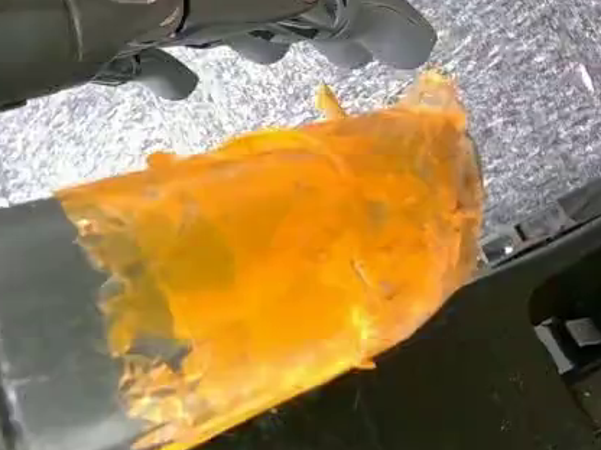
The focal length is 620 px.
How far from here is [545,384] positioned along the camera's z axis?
158 millimetres

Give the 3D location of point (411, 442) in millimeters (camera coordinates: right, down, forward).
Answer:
(24, 48, 139)

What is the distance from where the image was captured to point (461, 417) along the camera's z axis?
14.6cm

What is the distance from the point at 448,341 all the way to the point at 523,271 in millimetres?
33

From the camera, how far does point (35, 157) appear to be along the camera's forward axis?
2.888ft

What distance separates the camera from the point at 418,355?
5.76 inches

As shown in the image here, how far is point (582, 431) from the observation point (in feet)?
0.522

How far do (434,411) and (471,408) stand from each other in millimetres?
11

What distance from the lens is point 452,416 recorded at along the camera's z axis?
14.5 cm

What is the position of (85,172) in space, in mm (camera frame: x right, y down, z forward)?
(-293, -72, 832)

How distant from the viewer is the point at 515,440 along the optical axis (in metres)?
0.150

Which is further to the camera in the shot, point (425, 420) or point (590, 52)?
point (590, 52)

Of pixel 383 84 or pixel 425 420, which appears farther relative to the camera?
pixel 383 84

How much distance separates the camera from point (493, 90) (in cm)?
54.7

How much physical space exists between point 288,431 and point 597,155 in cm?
46.4

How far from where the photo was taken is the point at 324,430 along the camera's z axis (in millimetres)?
132

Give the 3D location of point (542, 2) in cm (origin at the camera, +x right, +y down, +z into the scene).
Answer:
(20.1, -18.7, 51.5)

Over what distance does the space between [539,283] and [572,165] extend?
0.394 metres

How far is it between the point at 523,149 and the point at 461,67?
93 mm
